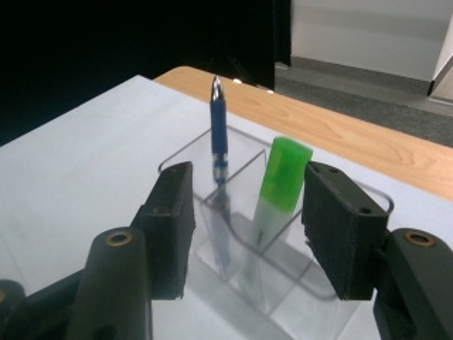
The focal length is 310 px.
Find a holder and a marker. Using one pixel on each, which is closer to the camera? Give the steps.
Holder: at (290, 284), depth ≈ 14.9 cm
Marker: at (286, 173), depth ≈ 18.0 cm
Compare the depths: 14.9 < 18.0
Closer: holder
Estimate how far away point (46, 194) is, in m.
0.36
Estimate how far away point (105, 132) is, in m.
0.44
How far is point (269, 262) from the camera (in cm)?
15.5
